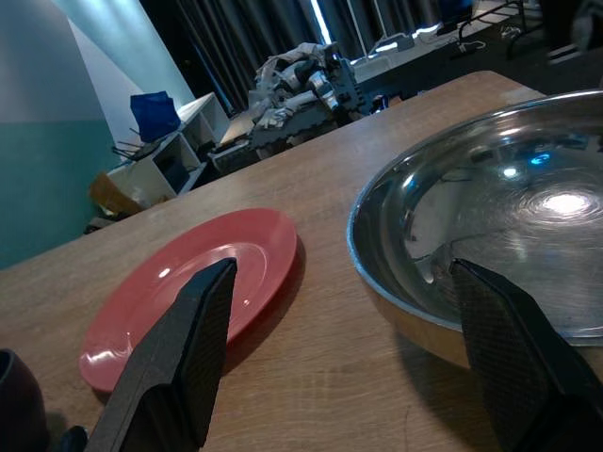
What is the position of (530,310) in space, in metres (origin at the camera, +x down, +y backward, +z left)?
(0.019, -0.079, -0.048)

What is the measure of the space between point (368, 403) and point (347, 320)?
0.057m

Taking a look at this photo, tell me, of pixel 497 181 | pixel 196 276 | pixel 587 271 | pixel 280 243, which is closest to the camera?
pixel 196 276

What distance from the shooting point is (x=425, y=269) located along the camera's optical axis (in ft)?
0.632

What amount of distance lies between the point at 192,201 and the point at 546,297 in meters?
0.497

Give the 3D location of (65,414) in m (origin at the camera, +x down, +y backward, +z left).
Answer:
(0.141, -0.278, 0.168)

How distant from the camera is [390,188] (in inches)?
8.49

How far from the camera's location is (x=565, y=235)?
0.174 m

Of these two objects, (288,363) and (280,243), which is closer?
(288,363)

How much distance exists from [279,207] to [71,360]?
0.786 feet

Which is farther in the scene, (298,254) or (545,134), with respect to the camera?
(298,254)

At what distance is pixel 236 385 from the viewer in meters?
0.229

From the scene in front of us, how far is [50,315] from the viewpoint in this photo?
0.453 meters

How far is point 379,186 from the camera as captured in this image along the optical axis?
213mm

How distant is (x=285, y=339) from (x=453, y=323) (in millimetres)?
142

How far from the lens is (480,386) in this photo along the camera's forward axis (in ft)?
0.299

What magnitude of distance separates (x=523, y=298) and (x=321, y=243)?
0.776 ft

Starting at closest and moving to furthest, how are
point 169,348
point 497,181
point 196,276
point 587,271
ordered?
1. point 169,348
2. point 196,276
3. point 587,271
4. point 497,181

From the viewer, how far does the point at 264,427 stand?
197 millimetres

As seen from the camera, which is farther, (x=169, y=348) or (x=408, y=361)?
(x=408, y=361)

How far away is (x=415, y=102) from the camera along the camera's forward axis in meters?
0.533

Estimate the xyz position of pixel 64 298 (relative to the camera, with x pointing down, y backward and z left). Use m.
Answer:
(0.098, -0.480, 0.292)

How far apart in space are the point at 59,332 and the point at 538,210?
0.440 meters
